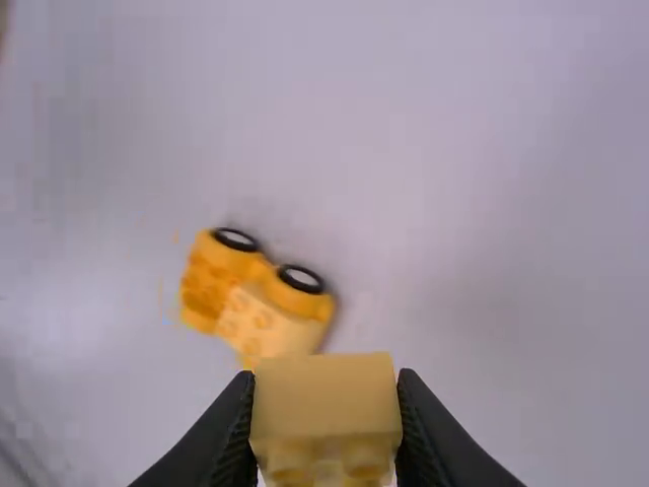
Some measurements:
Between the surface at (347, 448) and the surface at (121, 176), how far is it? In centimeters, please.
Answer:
27.3cm.
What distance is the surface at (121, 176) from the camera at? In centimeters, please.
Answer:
28.7cm.
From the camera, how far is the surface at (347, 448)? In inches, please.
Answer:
3.1in.
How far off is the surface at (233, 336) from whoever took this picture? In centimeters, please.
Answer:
20.6cm.
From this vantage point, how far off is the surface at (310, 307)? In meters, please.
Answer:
0.203m.
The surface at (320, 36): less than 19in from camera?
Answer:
Yes.
